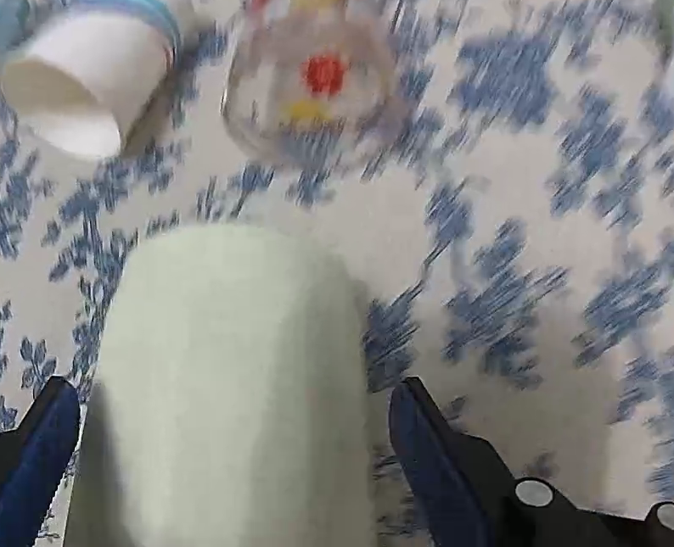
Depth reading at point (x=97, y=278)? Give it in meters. The distance from the camera to point (x=97, y=278) is 0.205m.
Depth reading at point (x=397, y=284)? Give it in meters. The distance from the camera to point (x=397, y=284) is 0.191m.
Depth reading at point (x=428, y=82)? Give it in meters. The distance from the camera to point (x=428, y=82) is 0.224m.
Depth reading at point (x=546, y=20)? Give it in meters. The distance from the camera to point (x=546, y=20) is 0.233m.
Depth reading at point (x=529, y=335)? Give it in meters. The distance from the camera to point (x=529, y=335) is 0.179m.
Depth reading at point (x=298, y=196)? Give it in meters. The distance from the camera to point (x=298, y=196) is 0.210m.
